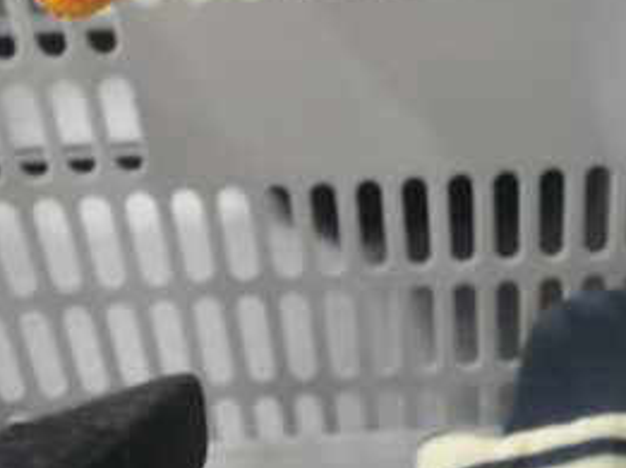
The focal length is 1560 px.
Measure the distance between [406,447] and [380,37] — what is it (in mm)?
131

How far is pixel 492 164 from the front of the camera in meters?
0.47

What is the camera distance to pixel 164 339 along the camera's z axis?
519 millimetres

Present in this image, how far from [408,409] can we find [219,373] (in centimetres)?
6.6

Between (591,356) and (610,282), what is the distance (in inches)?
1.68

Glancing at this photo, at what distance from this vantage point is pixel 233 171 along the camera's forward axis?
1.544 feet

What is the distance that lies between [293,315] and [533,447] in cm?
16.2

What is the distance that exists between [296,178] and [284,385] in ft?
0.23

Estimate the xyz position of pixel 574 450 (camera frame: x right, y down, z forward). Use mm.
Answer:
(61, 50, 358)

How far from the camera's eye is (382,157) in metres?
0.47

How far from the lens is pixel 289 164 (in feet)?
1.54

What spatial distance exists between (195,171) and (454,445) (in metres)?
0.14

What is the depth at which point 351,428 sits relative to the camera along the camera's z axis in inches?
19.90

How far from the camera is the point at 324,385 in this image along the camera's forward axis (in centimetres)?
49.5

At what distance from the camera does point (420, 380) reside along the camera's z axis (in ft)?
1.63

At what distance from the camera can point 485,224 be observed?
471 mm

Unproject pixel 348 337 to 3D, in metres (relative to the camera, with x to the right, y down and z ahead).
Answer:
(0.012, 0.034, 0.510)

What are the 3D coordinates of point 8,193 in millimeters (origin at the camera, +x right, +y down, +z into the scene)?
(-93, -12, 484)
